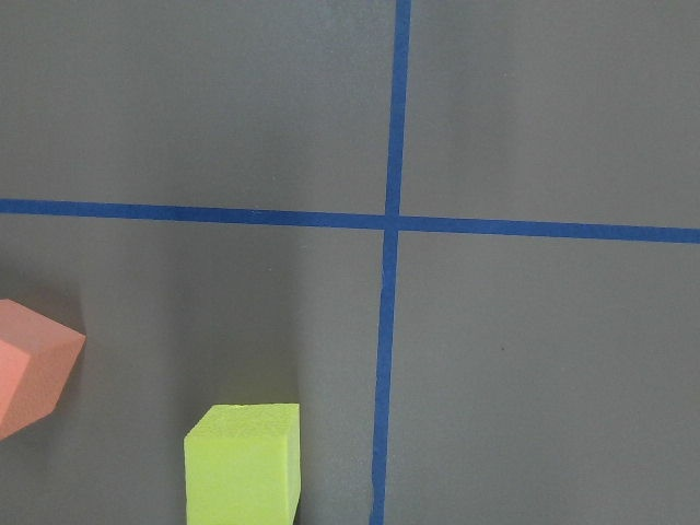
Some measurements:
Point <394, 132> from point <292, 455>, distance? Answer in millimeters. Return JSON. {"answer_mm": 223}
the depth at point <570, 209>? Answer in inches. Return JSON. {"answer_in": 13.6}
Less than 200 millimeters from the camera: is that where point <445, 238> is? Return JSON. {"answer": false}
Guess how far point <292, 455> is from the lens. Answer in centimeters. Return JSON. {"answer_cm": 32.0}
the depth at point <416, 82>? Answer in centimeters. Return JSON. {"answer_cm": 34.4}
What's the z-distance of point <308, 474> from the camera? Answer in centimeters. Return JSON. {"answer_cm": 35.7}
